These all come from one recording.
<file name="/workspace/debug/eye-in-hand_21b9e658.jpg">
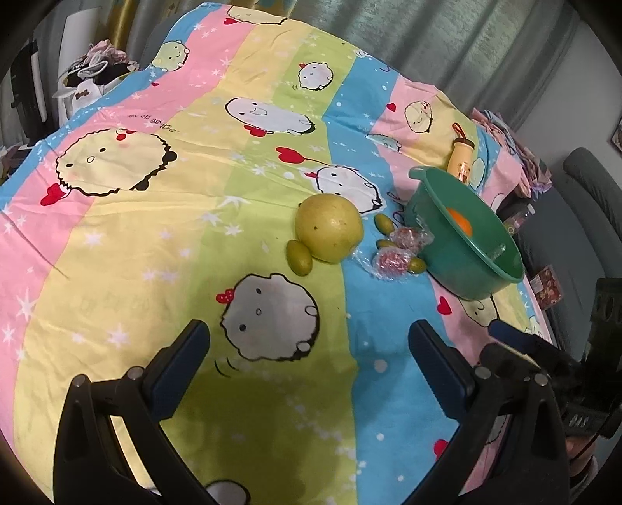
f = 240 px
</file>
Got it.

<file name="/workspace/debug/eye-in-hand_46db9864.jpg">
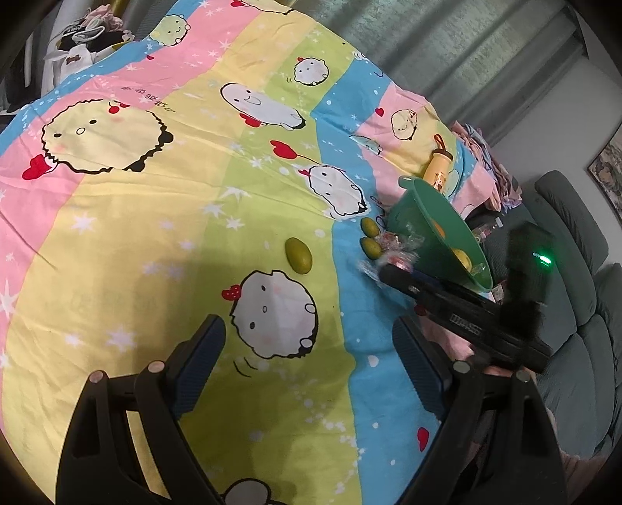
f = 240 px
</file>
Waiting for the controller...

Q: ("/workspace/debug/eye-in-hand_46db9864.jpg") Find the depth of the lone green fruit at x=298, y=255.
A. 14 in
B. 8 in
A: B
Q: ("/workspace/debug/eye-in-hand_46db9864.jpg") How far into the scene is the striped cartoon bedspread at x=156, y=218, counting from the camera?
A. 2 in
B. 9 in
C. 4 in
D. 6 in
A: D
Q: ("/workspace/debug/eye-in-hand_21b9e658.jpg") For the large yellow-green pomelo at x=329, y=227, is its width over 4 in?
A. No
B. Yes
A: A
